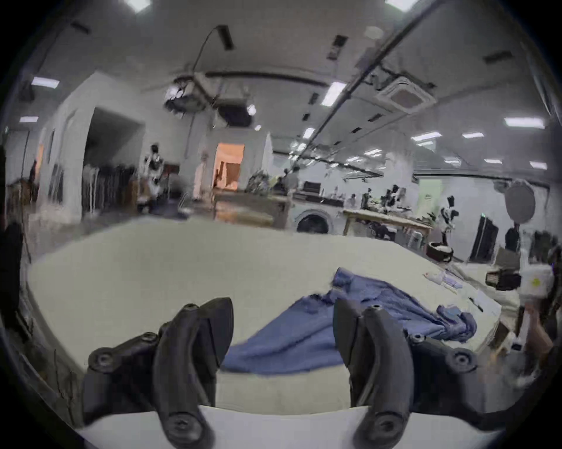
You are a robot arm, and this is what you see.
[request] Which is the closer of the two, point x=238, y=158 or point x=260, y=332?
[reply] Checking point x=238, y=158 against point x=260, y=332, the one with less depth is point x=260, y=332.
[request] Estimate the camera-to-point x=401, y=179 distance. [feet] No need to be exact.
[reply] The camera sees point x=401, y=179 at a depth of 18 feet.
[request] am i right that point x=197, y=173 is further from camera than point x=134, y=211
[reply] yes
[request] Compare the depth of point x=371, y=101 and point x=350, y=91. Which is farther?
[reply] Of point x=371, y=101 and point x=350, y=91, the one farther from the camera is point x=371, y=101.
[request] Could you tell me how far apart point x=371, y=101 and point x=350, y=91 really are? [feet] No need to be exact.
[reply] Point x=371, y=101 and point x=350, y=91 sit about 11 feet from each other.
